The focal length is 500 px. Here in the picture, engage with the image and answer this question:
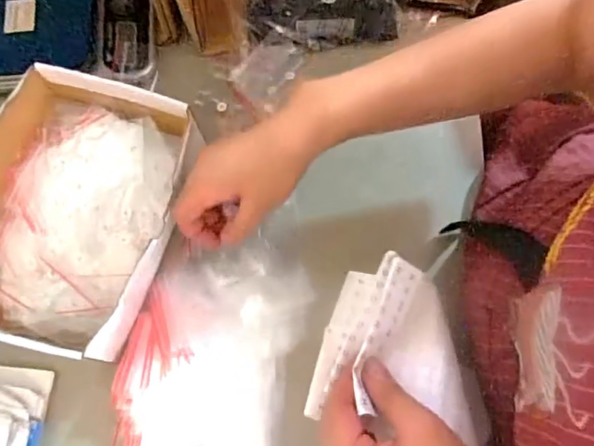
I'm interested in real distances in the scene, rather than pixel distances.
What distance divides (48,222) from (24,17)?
22.7cm

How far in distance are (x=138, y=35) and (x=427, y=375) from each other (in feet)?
1.49

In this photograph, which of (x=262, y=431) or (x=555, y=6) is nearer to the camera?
(x=555, y=6)

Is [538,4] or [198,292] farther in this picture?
[198,292]

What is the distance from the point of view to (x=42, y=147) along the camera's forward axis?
19.57 inches

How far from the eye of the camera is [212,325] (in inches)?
17.34

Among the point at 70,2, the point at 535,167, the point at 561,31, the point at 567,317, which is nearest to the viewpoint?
the point at 567,317

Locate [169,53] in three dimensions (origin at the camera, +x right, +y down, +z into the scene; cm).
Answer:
(-13.5, -18.1, 55.1)

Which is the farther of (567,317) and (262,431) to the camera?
(262,431)

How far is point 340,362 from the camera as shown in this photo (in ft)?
1.15

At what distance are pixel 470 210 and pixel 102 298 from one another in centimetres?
35.2

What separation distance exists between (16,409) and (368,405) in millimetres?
306

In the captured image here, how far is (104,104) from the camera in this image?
19.62 inches

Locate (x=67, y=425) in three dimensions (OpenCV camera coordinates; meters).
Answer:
(-0.197, 0.175, 0.428)

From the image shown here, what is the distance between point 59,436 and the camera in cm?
42.5

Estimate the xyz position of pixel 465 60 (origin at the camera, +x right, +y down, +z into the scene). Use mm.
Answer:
(128, -122, 376)

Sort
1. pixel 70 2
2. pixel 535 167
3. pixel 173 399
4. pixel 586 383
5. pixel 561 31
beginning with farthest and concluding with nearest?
pixel 70 2 → pixel 535 167 → pixel 173 399 → pixel 561 31 → pixel 586 383

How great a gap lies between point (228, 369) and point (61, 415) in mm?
149

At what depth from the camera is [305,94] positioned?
36.4cm

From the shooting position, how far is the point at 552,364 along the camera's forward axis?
0.824 ft

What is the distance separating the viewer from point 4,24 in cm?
53.8

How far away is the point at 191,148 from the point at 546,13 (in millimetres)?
306

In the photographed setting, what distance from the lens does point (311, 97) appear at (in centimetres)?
36.3
